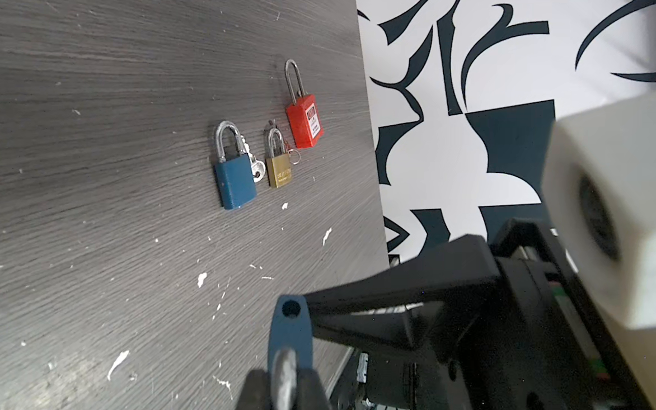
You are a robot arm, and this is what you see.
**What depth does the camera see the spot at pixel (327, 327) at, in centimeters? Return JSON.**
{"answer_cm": 15.5}

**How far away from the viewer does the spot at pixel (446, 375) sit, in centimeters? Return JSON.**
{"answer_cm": 17.9}

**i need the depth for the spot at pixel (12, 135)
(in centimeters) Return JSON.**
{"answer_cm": 14.8}

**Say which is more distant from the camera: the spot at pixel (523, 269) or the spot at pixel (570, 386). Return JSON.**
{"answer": "spot at pixel (523, 269)"}

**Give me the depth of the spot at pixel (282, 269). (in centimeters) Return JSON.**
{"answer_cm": 37.4}

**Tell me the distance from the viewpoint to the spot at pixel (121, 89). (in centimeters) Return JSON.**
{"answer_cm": 20.2}

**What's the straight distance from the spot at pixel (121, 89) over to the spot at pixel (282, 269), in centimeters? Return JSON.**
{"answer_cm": 22.4}

